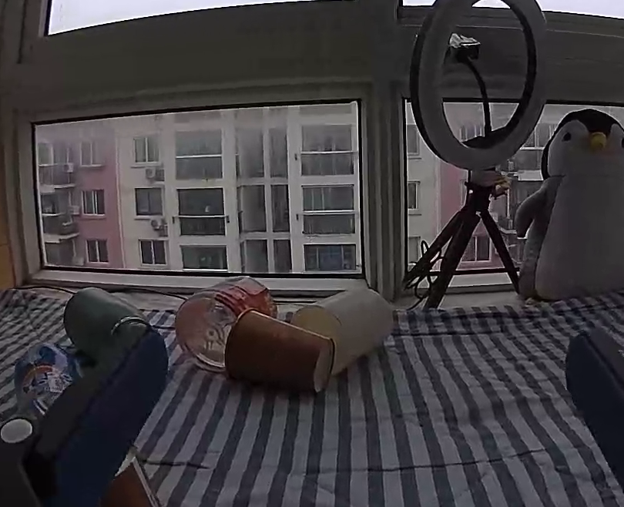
### Please tell me the depth of the spot at (535, 310) as seen from the camera.
(A) 57.0 centimetres (B) 88.7 centimetres
(A)

### Tell me the distance between the spot at (610, 146) and the spot at (535, 310).
(A) 26.8 centimetres (B) 58.4 centimetres
(A)

### How do the spot at (514, 327) and the spot at (277, 3) compare, which is closer to the camera?
(A) the spot at (277, 3) (B) the spot at (514, 327)
(B)

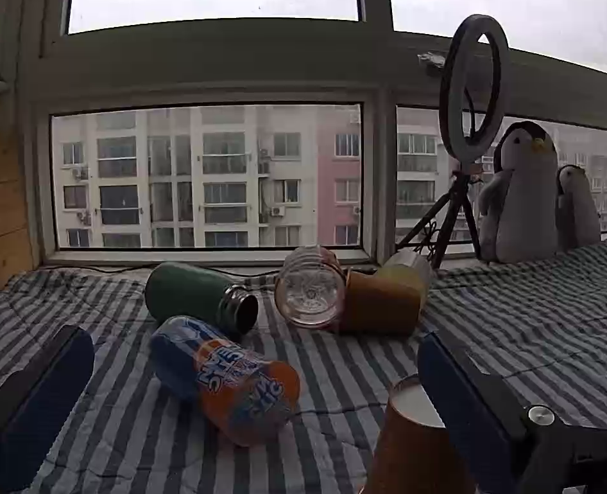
### Please tell me the depth of the spot at (48, 241) as seen from the camera.
(A) 47.2 centimetres (B) 101.6 centimetres (C) 69.3 centimetres
(C)

### Tell me the distance between the spot at (363, 5) and the spot at (40, 396).
(A) 78.0 centimetres (B) 126.5 centimetres
(A)

### How do the spot at (24, 352) and the spot at (31, 18) compare, which is closer to the camera?
(A) the spot at (31, 18) (B) the spot at (24, 352)
(B)

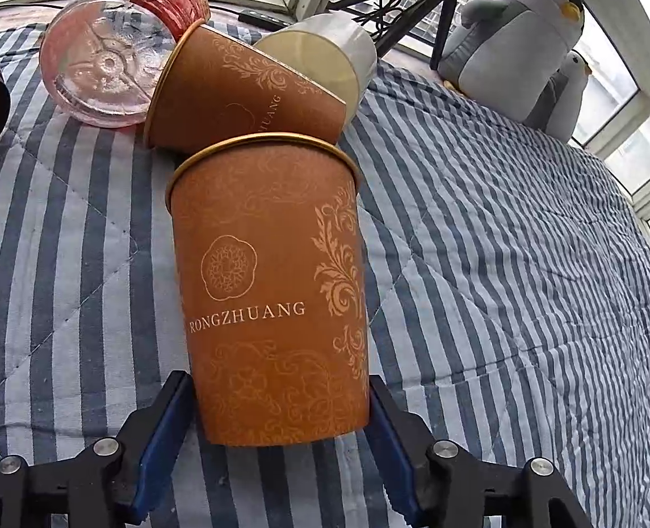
### Please tell me the depth of the spot at (78, 157) as seen from the camera.
(A) 14.1 centimetres (B) 3.1 centimetres (C) 6.6 centimetres (D) 1.5 centimetres
(A)

### Tell me the distance between the spot at (347, 459) and the spot at (78, 157).
(A) 28.2 centimetres (B) 9.2 centimetres (C) 19.4 centimetres (D) 13.4 centimetres
(C)

### How do the spot at (346, 274) and the spot at (347, 459) compare, which is closer to the camera?
(A) the spot at (347, 459) (B) the spot at (346, 274)
(B)

